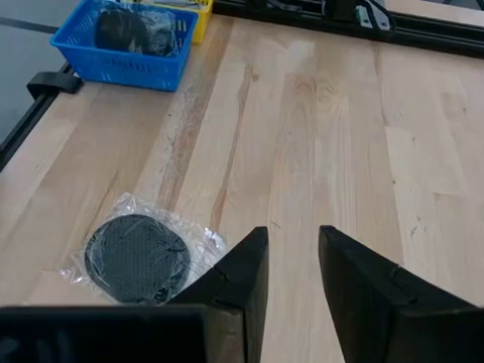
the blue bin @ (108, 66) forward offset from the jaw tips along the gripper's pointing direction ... 0.32 metres
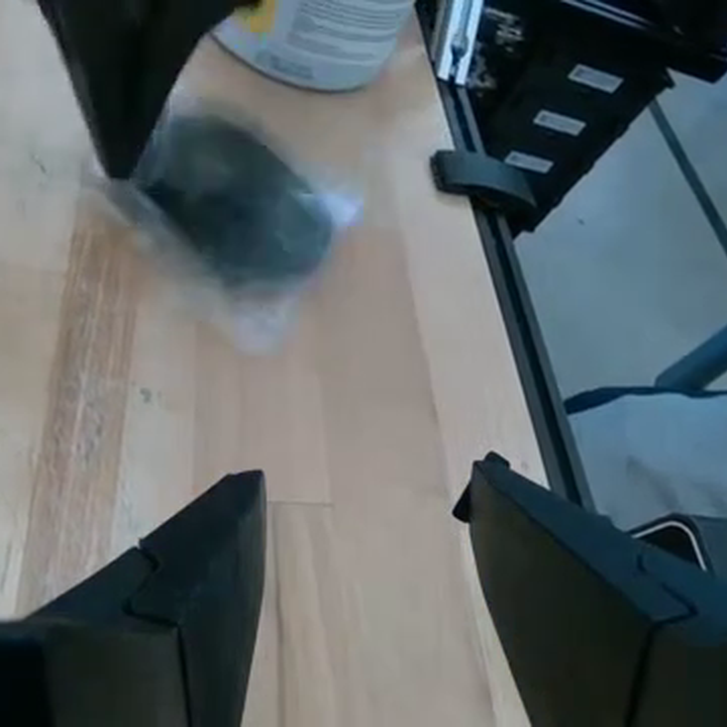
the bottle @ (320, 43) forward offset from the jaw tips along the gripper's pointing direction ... 0.25 metres
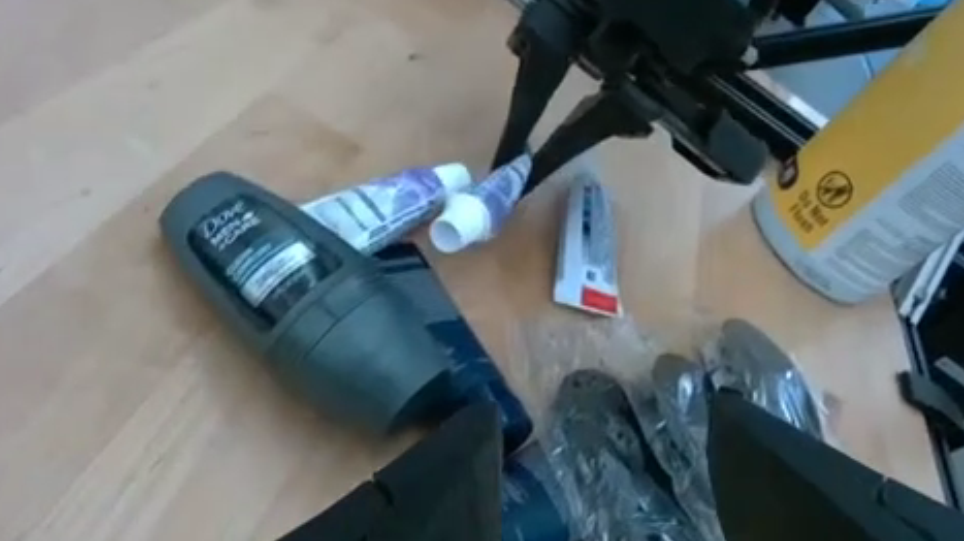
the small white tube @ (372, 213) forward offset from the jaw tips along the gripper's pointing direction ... 0.16 metres
